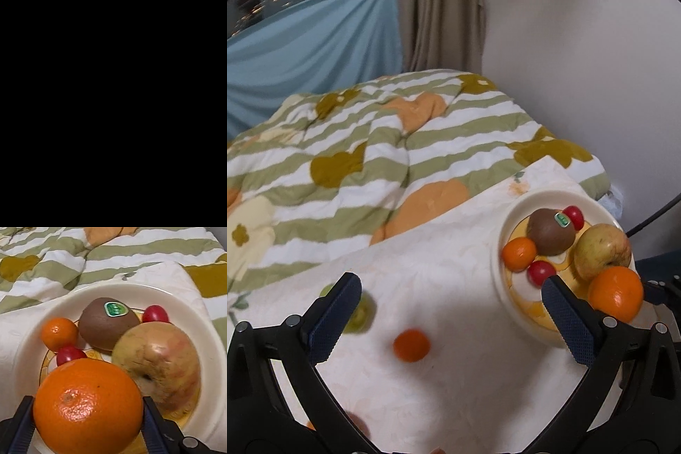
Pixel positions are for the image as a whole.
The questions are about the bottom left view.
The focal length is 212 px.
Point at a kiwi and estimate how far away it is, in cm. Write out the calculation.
Location: (108, 323)
Opposite edges: (85, 342), (124, 304)
Apparent size = sqrt((124 - 85)**2 + (342 - 304)**2) = 54 px
Real size ~ 5.2 cm
Depth = focal length * real size / apparent size = 212 * 5.2 / 54 = 20.4 cm
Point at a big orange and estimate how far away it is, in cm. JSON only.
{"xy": [87, 410], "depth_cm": 9.2}
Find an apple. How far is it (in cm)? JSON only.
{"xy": [158, 371], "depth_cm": 13.1}
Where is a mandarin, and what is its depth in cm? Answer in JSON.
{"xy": [58, 333], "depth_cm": 20.5}
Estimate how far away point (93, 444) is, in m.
0.090
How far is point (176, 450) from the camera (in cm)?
7.0
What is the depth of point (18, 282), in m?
0.554
